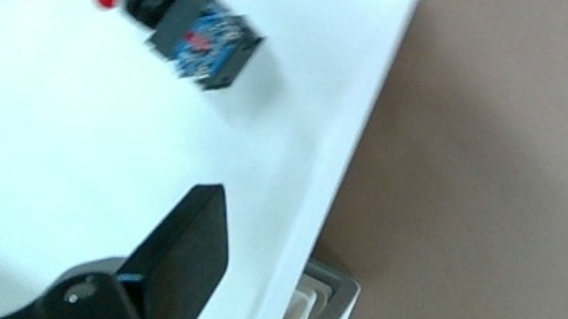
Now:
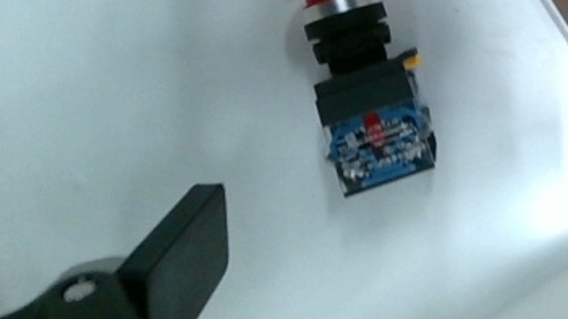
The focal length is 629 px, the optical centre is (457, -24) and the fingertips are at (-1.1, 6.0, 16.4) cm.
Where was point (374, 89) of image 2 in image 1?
[179, 18]
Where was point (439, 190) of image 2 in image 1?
[279, 57]
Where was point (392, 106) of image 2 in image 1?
[197, 20]
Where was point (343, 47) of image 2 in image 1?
[146, 7]
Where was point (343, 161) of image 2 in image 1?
[192, 72]
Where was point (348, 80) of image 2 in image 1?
[163, 23]
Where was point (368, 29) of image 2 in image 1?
out of view
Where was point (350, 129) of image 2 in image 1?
[183, 50]
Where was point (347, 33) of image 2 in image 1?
out of view
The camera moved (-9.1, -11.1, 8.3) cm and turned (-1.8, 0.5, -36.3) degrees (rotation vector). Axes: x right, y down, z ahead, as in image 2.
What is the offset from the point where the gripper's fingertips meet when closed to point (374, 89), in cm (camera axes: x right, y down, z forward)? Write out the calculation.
Same point in image 1: (179, 18)
Lens distortion: small
Without the rotation = (179, 18) rotated by (1.8, -0.5, 36.3) degrees = (207, -176)
Shift in y = -176 - 89 = -265 px
Pixels from centre = -176 - (-24) = -152 px
Depth = (focal length · move down - pixels from centre · move ahead) / shift = (629 · (-11.1) - (-152) · 8.3) / (-265) = (-6981.9 - (-1261.6)) / (-265) = -5720.3 / (-265) = 21.6 cm
Right of the camera = (x - centre x) · depth / focal length = (374 - 457) · 21.6 / 629 = -2.9 cm
Down from the camera = (y - centre y) · depth / focal length = (89 - (-24)) · 21.6 / 629 = 3.9 cm
Offset = (right, down, depth) - fingertips = (-2.9, 3.9, 21.6) - (-1.1, 6.0, 16.4) = (-1.8, -2.1, 5.2) cm
Between the fingers? no
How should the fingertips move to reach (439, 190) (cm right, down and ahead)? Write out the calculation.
Same point in image 1: (279, 57)
Lens distortion: small
Without the rotation = (279, 57) rotated by (1.8, -0.5, 36.3) degrees = (266, -84)
Shift in y = -84 - 190 = -274 px
Pixels from centre = -84 - (-24) = -60 px
Depth = (focal length · move down - pixels from centre · move ahead) / shift = (629 · (-11.1) - (-60) · 8.3) / (-274) = (-6981.9 - (-498)) / (-274) = -6483.9 / (-274) = 23.7 cm
Right of the camera = (x - centre x) · depth / focal length = (439 - 457) · 23.7 / 629 = -0.7 cm
Down from the camera = (y - centre y) · depth / focal length = (190 - (-24)) · 23.7 / 629 = 8.1 cm
Offset = (right, down, depth) - fingertips = (-0.7, 8.1, 23.7) - (-1.1, 6.0, 16.4) = (0.4, 2.1, 7.3) cm
Between the fingers? no
